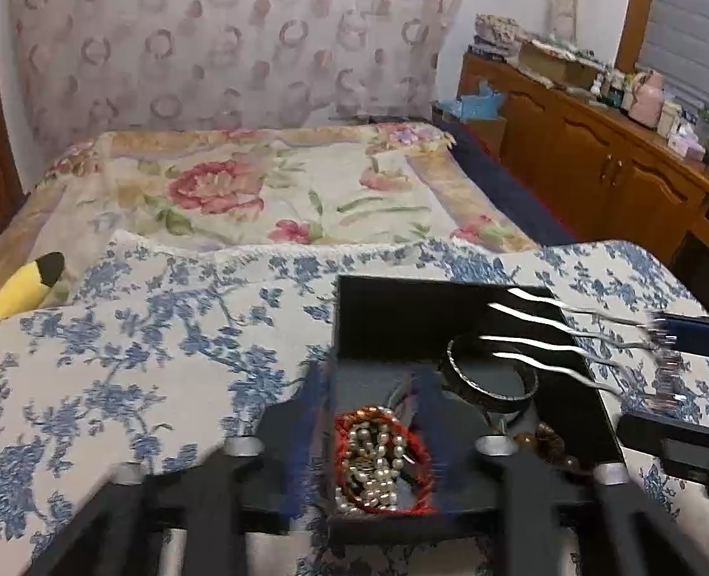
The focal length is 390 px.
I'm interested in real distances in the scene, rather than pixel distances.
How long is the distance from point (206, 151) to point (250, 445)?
117.7cm

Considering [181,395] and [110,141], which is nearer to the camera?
[181,395]

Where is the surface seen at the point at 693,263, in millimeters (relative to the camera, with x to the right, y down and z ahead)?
(1247, -77, 1042)

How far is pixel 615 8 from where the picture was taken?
122.0cm

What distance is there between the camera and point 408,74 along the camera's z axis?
1.847 metres

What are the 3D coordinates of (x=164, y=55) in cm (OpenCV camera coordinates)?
(-89.7, -106.8, 142.8)

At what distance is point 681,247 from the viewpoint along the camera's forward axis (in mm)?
977

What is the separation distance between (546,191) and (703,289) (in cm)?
83.3

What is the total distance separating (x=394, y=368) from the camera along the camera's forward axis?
23.4 centimetres

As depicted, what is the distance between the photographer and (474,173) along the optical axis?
111.5 cm

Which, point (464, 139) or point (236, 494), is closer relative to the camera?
point (236, 494)

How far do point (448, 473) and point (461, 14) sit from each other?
7.565ft

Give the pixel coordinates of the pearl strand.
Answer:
(372, 462)

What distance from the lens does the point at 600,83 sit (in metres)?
1.357

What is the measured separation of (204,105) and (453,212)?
1.426m

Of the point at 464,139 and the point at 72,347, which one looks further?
the point at 464,139

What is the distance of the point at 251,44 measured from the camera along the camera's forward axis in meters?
1.542

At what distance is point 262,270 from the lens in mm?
675

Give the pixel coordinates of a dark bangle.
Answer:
(490, 371)
